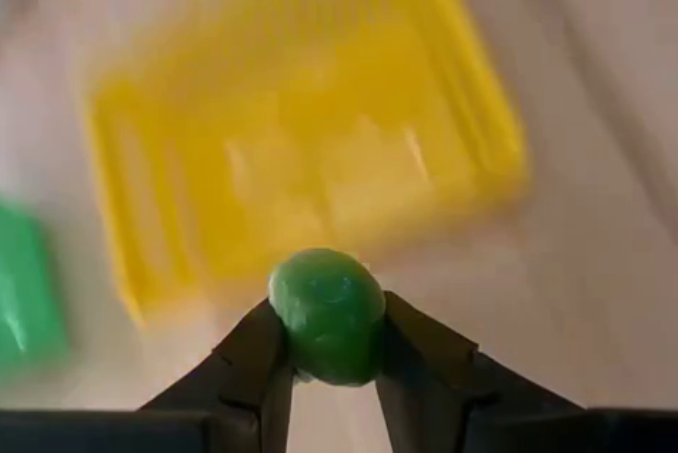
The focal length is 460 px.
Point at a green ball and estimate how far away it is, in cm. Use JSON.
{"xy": [324, 316], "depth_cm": 8.4}
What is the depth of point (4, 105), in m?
0.340
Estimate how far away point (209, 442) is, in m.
0.037
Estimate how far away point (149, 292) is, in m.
0.193
